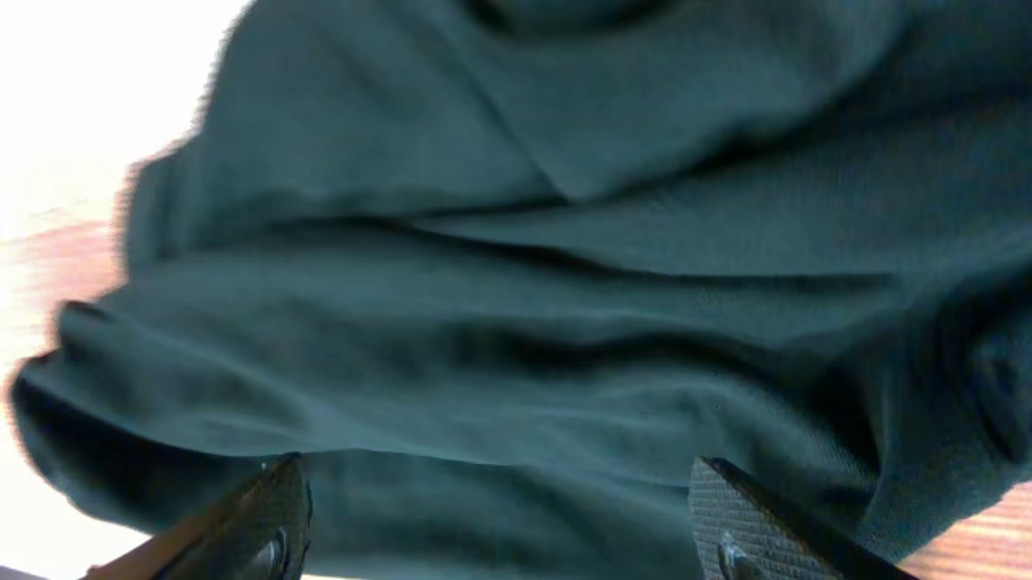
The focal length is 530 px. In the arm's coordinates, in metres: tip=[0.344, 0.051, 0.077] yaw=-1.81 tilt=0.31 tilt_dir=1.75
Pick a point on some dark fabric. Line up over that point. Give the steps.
Dark fabric: at (545, 255)
Where the gripper would land: (569, 318)
Error right in the image ≈ -0.007 m
Error up in the image ≈ 0.017 m
Image right, in the arm's axes = (cos(yaw), sin(yaw)) = (cos(-1.81), sin(-1.81)) = (-0.237, -0.972)
Image up, in the arm's axes = (-sin(yaw), cos(yaw)) = (0.972, -0.237)
Move = error right · image right + error up · image up = -0.007 · (-0.237, -0.972) + 0.017 · (0.972, -0.237) = (0.018, 0.003) m
New position = tip + move = (0.344, 0.051) + (0.018, 0.003) = (0.362, 0.054) m
Distance to move = √(0.018² + 0.003²) = 0.018 m
Lined up to begin with (within 0.02 m)? 0.018 < 0.02, so yes
